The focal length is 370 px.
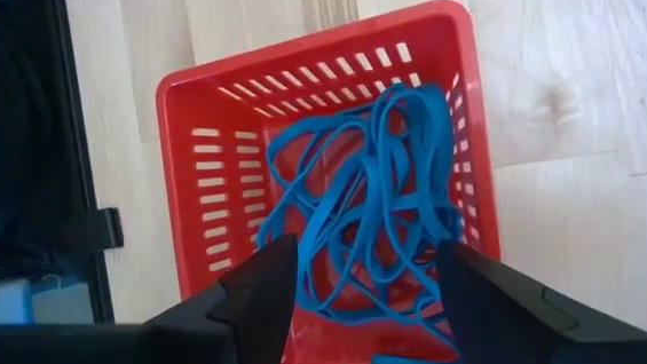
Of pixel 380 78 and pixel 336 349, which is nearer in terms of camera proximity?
pixel 380 78

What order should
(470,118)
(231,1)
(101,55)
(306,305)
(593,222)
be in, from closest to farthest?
(470,118), (593,222), (306,305), (231,1), (101,55)

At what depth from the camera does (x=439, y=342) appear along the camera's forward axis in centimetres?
15.7

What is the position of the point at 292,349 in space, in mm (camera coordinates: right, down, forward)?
(-15, 84, 184)

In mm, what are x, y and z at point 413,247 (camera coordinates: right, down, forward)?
(35, 25, 141)

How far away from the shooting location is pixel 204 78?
0.443 ft

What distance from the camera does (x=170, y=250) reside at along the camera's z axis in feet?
0.71

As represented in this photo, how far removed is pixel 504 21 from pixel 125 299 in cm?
25.4

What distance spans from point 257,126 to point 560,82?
131 millimetres

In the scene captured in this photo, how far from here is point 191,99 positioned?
14.5cm

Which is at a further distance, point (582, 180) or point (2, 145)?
point (2, 145)

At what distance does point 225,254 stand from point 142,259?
3.67 inches

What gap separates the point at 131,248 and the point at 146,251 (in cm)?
1.2

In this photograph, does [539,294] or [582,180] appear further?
[582,180]

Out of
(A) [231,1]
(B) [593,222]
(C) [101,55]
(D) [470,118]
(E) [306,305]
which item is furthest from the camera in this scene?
(C) [101,55]

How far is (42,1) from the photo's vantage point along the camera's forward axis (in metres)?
0.24

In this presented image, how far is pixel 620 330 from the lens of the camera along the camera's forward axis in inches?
2.20

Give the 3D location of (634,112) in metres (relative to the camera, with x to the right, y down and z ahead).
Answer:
(0.115, -0.026, 0.132)

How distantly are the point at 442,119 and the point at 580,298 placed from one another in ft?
0.30

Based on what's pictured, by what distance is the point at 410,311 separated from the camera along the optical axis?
150mm

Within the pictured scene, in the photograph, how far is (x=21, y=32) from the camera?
255 mm

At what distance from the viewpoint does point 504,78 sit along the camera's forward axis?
0.15 m

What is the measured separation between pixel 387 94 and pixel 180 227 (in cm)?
9.4
